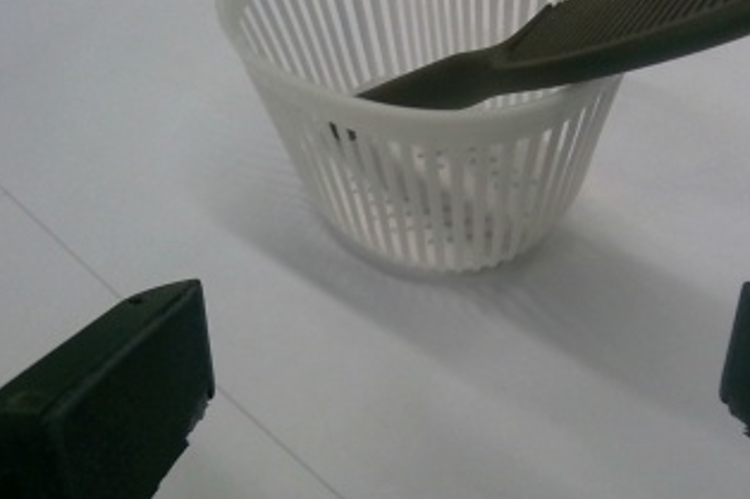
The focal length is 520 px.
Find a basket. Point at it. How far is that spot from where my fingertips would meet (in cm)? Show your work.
Where the fingertips would meet: at (458, 301), depth ≈ 11.2 cm
Basket: at (445, 187), depth ≈ 17.0 cm
Forward = object depth - fingertip depth = 17.0 - 11.2 = 5.8 cm
Right of the fingertips ≈ 0.0 cm
Down from the fingertips ≈ -3.4 cm
Total distance = √(forward² + right² + down²) = √(5.8² + 0.0² + (-3.4)²) = 6.7 cm
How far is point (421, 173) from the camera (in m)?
0.17
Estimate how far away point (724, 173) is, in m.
0.23
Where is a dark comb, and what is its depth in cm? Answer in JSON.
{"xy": [619, 27], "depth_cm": 12.5}
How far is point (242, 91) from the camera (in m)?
0.29
